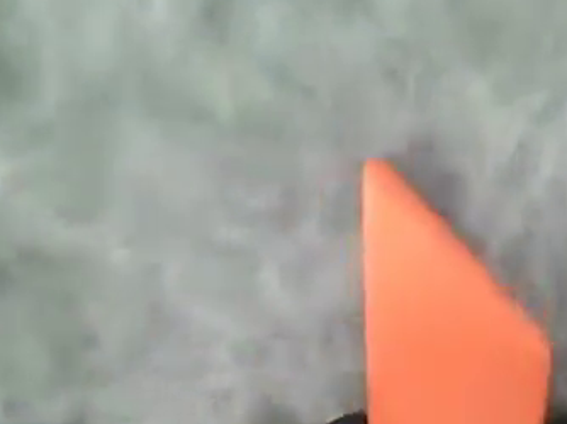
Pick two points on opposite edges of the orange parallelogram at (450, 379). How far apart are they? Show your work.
Real size ≈ 2.6 cm
Edges: (366, 382), (549, 376)
Size in pixels = √((549 − 366)² + (382 − 376)²) = 183 px
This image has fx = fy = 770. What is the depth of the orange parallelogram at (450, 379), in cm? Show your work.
Distance from the camera = focal length × real size / size in pixels = 770 × 2.6 / 183 = 10.9 cm
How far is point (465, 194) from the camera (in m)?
0.101
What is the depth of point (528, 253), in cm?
10.5
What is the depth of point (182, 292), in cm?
10.9
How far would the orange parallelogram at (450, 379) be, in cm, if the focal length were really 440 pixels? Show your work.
Distance from the camera = focal length × real size / size in pixels = 440 × 2.6 / 183 = 6.3 cm
